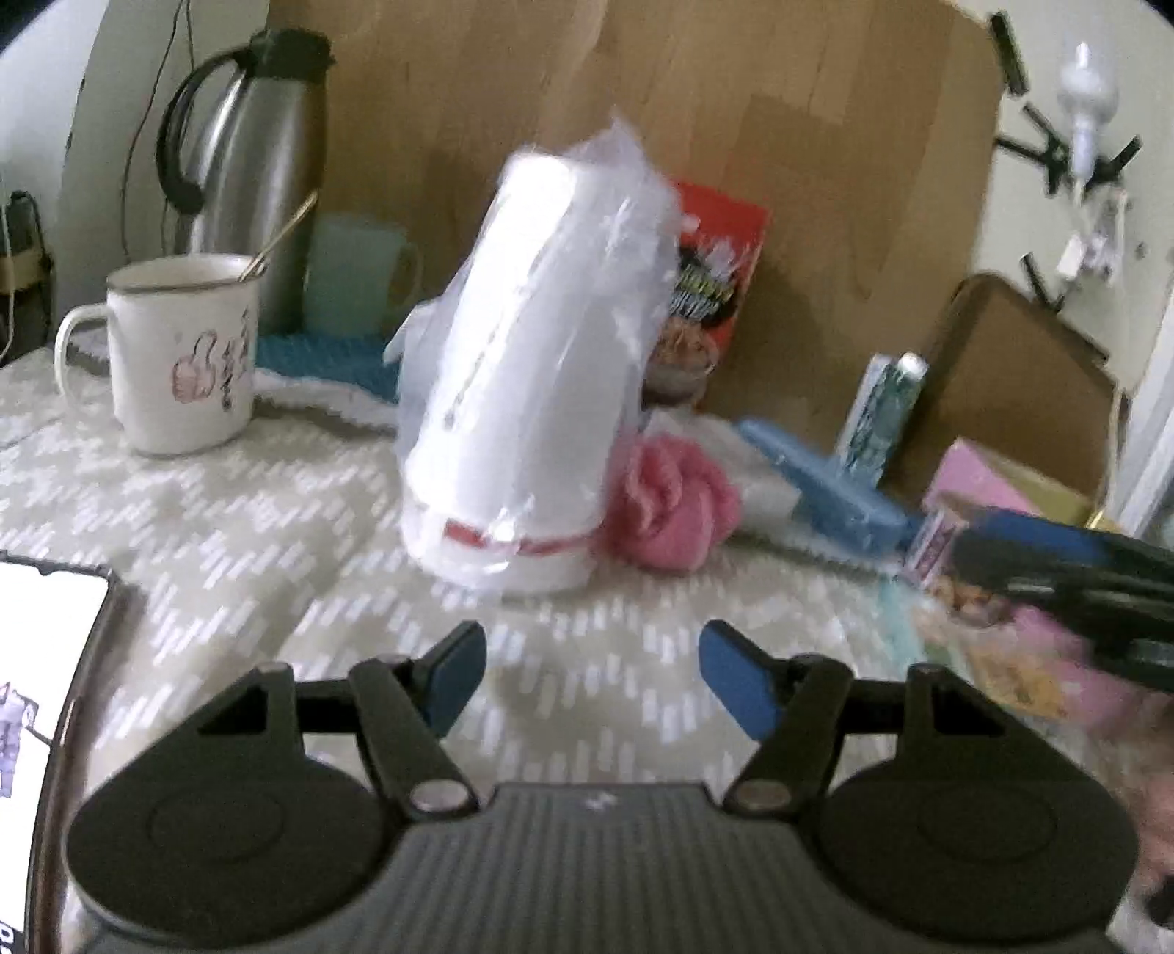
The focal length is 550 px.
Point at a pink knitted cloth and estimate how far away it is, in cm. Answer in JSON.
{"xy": [674, 505], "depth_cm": 22.6}
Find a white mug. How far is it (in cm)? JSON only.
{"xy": [181, 319], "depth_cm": 17.7}
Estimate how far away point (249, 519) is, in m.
0.19
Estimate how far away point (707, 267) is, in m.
0.37
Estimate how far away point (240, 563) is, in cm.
16.2
